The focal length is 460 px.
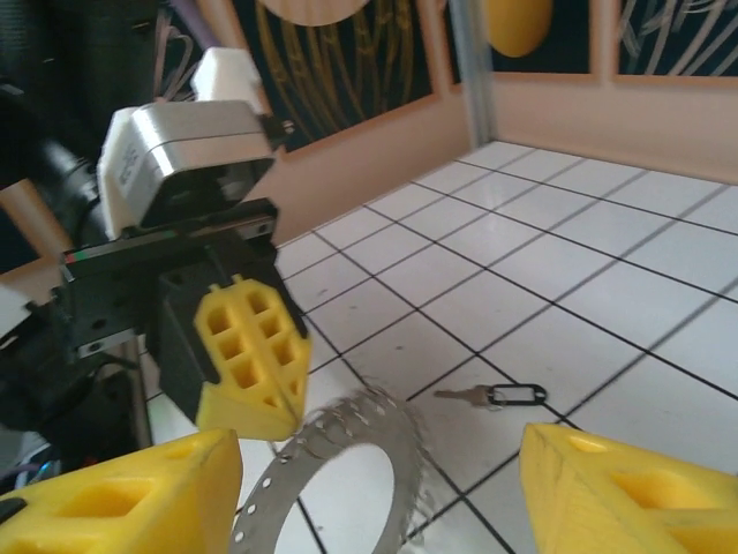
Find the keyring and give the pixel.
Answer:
(518, 395)

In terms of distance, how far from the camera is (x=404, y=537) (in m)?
0.300

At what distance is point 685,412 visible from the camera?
327mm

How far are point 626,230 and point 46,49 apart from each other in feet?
1.802

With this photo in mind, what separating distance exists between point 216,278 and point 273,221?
0.056 meters

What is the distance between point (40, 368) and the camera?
0.375m

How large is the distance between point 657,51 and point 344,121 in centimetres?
46.3

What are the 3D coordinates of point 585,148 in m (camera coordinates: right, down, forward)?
(0.358, -0.220, 0.748)

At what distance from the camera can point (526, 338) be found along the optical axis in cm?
42.8

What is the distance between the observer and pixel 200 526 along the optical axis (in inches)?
2.92

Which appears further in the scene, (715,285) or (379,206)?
(379,206)

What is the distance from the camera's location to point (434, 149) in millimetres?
890

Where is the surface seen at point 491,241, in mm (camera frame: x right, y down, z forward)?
(157, -51, 581)

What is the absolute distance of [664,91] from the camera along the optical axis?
59.8cm

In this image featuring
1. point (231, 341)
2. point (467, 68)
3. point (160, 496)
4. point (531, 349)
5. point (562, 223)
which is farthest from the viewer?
point (467, 68)

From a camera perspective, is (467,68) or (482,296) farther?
(467,68)

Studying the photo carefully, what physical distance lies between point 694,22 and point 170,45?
0.666 metres

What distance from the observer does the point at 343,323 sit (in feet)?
1.708
